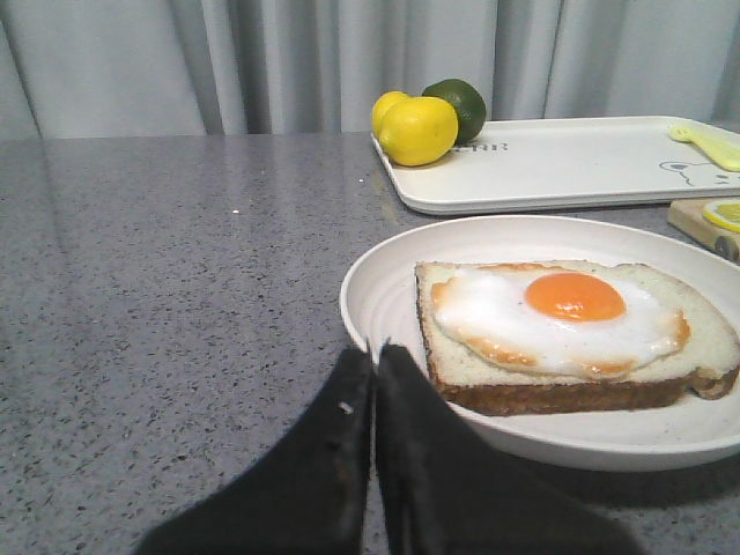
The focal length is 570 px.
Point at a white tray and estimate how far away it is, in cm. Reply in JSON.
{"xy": [533, 164], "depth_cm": 53.8}
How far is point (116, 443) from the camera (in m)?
0.213
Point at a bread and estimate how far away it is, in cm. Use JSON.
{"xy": [468, 380], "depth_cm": 21.5}
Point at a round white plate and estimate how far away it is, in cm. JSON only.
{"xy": [692, 433], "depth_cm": 20.7}
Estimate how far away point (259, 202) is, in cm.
45.7
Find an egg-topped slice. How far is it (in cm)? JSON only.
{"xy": [535, 318], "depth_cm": 24.0}
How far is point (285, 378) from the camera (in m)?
0.246
